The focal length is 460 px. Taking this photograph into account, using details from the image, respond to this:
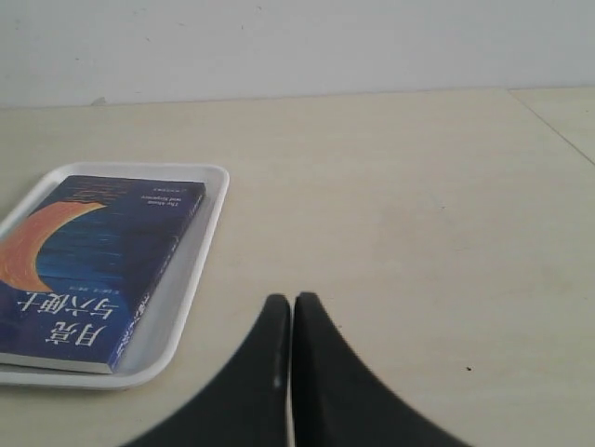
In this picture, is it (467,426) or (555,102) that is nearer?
(467,426)

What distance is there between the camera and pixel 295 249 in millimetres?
395

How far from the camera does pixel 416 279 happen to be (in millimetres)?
362

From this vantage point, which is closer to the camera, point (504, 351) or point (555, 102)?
point (504, 351)

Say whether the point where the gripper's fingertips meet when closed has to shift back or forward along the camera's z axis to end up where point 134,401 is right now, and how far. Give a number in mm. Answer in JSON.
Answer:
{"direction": "forward", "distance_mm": 164}

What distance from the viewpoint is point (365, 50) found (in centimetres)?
62.4

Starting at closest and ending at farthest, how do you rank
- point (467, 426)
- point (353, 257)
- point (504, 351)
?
point (467, 426) < point (504, 351) < point (353, 257)

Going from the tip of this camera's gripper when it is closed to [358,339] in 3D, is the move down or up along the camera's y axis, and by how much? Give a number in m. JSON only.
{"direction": "down", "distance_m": 0.061}

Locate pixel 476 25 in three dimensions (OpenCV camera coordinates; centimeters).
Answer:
(23.8, -23.5, 61.0)

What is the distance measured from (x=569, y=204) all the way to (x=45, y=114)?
0.647 m

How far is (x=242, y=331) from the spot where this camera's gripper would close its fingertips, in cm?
21.7

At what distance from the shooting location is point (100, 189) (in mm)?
456

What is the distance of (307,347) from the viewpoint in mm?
89

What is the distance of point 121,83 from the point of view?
0.638 metres

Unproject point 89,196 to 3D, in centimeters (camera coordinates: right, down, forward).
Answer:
(-20.0, -0.8, 44.7)

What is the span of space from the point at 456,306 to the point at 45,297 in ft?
0.990

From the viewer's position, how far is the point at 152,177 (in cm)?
49.1

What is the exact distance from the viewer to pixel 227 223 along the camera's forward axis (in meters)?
0.428

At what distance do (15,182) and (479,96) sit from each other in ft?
1.949

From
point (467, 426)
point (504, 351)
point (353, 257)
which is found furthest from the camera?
point (353, 257)

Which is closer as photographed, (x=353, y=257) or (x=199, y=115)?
(x=353, y=257)

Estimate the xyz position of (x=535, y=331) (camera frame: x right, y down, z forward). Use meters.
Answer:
(0.165, 0.088, 0.319)

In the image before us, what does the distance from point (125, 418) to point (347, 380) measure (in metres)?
0.247

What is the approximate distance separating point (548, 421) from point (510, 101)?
0.478 metres

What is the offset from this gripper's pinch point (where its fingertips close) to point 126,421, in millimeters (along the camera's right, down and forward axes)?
(-100, 97, 154)

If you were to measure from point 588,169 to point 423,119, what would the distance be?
0.634 feet

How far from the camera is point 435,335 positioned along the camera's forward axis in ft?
1.044
